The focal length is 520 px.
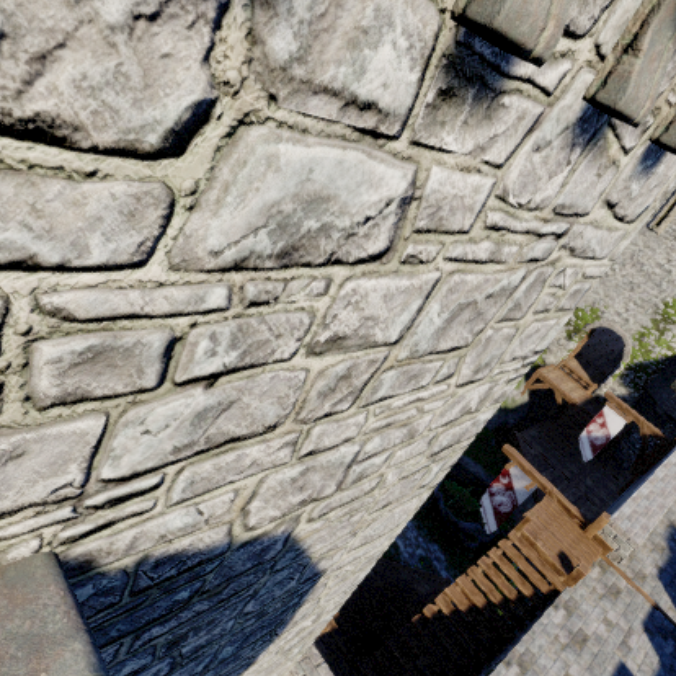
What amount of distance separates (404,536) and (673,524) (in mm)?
11484

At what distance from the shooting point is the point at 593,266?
3.80 m

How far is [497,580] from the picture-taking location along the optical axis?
1309 centimetres

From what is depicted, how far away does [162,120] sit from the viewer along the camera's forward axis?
3.77 ft

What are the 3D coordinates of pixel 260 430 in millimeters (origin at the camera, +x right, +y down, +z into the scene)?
(-345, 413, 2298)

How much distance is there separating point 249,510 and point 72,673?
124 centimetres

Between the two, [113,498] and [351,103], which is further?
[113,498]

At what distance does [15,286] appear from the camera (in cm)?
118

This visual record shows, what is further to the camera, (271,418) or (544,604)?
(544,604)

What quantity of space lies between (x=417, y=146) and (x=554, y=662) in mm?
12857

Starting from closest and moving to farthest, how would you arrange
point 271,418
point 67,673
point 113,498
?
point 67,673, point 113,498, point 271,418

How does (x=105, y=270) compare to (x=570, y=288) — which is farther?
(x=570, y=288)

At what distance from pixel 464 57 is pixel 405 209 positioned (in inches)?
19.9

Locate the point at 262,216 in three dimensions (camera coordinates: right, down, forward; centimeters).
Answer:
(-22, -34, 151)

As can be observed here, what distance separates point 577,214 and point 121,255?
256cm

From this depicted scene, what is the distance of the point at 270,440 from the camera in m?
2.41

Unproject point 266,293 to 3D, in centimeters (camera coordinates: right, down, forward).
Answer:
(-24, -14, 173)

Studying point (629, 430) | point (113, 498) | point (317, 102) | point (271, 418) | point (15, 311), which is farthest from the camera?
point (629, 430)

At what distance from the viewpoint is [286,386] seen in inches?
86.4

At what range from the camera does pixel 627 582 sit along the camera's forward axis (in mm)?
14188

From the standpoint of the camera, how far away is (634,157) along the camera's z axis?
9.68 feet

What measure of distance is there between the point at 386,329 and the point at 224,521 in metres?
1.32

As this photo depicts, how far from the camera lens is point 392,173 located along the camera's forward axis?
5.73 feet
